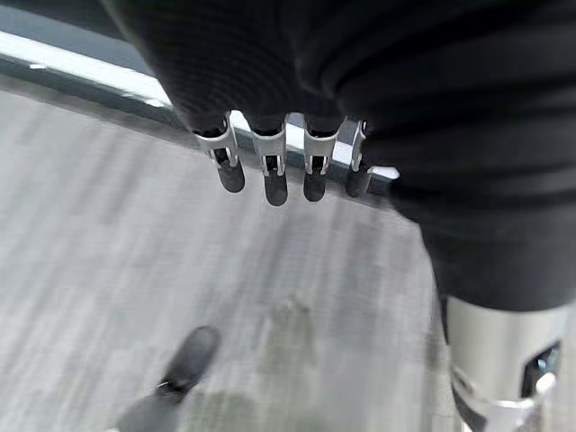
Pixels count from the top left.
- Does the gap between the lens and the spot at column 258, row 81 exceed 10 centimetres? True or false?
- false
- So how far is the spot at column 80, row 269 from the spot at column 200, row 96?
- approximately 58.4 centimetres
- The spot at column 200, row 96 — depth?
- approximately 8.3 centimetres
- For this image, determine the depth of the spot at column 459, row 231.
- approximately 6.8 centimetres
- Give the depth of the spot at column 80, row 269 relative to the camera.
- approximately 52.3 centimetres
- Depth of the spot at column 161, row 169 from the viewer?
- approximately 59.6 centimetres
